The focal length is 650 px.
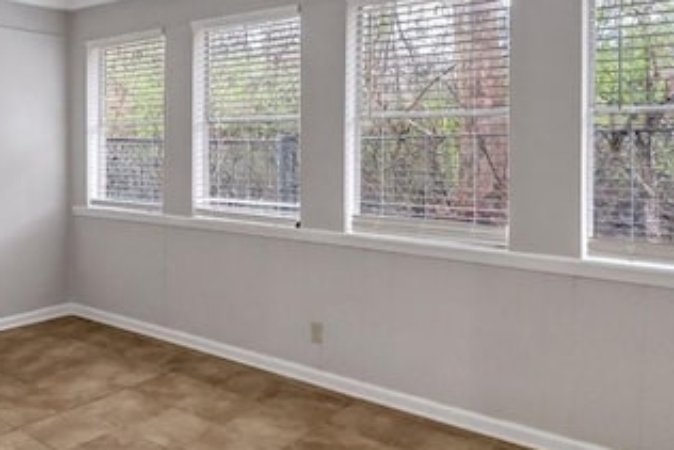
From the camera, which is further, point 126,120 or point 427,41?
point 126,120

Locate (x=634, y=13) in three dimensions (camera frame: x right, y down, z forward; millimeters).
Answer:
(1265, -936, 3028)

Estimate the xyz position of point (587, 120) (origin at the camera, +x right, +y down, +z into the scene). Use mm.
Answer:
(1090, -487, 3133)

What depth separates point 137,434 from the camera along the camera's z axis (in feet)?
10.5

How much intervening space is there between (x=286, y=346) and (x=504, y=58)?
208cm

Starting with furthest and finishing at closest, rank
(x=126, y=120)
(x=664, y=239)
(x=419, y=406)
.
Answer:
(x=126, y=120) > (x=419, y=406) > (x=664, y=239)

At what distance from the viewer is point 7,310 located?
15.4 feet

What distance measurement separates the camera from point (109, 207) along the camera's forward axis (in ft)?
16.2

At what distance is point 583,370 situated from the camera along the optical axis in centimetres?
327

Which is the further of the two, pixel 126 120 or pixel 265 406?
pixel 126 120

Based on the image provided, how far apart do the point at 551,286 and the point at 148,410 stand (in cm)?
210

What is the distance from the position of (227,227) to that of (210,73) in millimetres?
1068

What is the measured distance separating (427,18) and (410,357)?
71.0 inches

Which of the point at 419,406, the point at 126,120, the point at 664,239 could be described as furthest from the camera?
the point at 126,120

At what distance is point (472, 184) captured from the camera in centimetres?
347

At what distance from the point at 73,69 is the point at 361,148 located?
2.68 metres

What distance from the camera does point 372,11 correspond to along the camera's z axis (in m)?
3.64

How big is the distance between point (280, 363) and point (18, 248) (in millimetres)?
2288

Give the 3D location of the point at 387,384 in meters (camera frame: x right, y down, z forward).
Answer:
(0.24, 0.85, 3.76)

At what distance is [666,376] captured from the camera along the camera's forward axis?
10.2 ft

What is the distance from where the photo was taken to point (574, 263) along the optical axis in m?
3.21

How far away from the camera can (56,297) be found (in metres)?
5.09

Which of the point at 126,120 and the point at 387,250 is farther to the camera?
the point at 126,120
